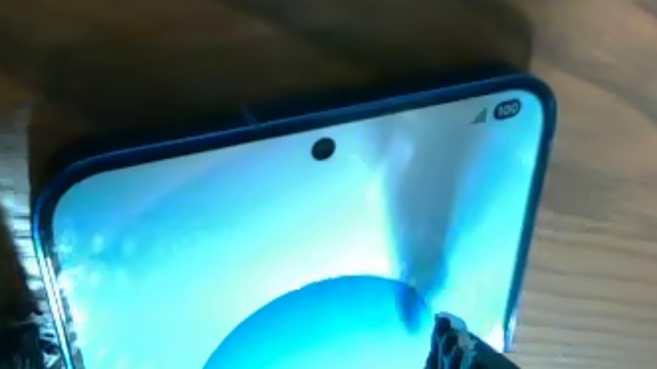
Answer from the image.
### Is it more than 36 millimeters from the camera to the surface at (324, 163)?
Yes

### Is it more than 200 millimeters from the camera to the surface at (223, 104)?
No

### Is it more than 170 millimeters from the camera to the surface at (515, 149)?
No

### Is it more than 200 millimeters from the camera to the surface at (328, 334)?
No

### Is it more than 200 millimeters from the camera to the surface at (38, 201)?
No

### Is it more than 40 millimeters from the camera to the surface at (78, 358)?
Yes

